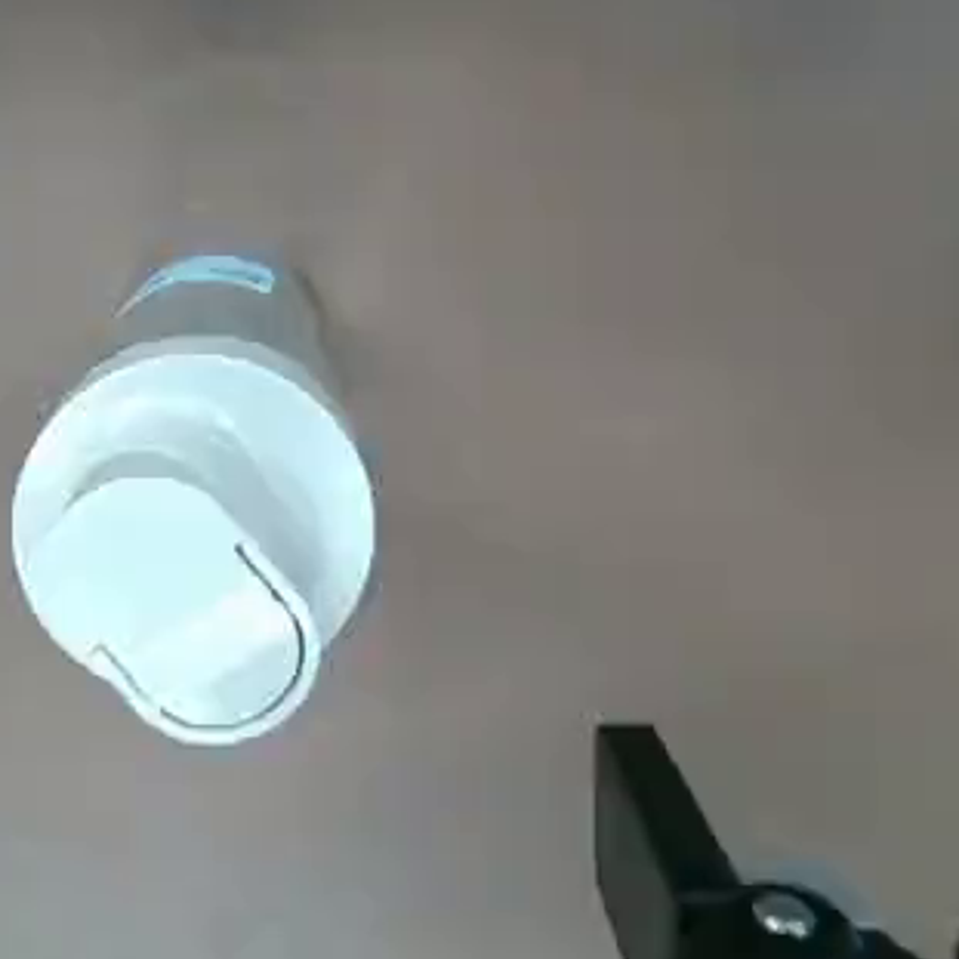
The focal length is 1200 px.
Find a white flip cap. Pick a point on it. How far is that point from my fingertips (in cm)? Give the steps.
Where the fingertips would meet: at (271, 741), depth ~ 15.6 cm
White flip cap: at (198, 553), depth ~ 16.5 cm
Forward = object depth - fingertip depth = 16.5 - 15.6 = 0.9 cm
Right of the fingertips ~ -1.1 cm
Down from the fingertips ~ -2.3 cm
Straight-line distance = sqrt(forward**2 + right**2 + down**2) = sqrt(0.9**2 + (-1.1)**2 + (-2.3)**2) = 2.7 cm
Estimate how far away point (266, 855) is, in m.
0.450
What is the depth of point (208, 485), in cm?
16.8
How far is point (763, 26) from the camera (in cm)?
41.4
